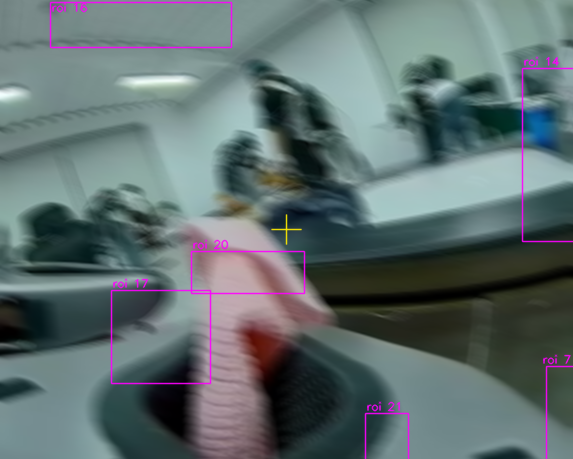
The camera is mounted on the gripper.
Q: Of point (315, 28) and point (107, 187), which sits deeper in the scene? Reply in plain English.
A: Of point (315, 28) and point (107, 187), the more remote from the camera is point (107, 187).
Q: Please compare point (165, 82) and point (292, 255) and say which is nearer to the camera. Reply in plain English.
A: Of point (165, 82) and point (292, 255), the one in front from the camera's view is point (292, 255).
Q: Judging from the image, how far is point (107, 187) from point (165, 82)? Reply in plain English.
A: Between point (107, 187) and point (165, 82), the distance is 2.11 metres.
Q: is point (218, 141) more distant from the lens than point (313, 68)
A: yep
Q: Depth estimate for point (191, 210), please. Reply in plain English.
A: The scene depth at point (191, 210) is 4.67 metres.
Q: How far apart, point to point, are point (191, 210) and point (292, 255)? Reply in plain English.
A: Point (191, 210) and point (292, 255) are 4.75 metres apart.
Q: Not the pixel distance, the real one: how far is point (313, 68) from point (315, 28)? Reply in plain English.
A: Point (313, 68) and point (315, 28) sit about 0.63 metres from each other.
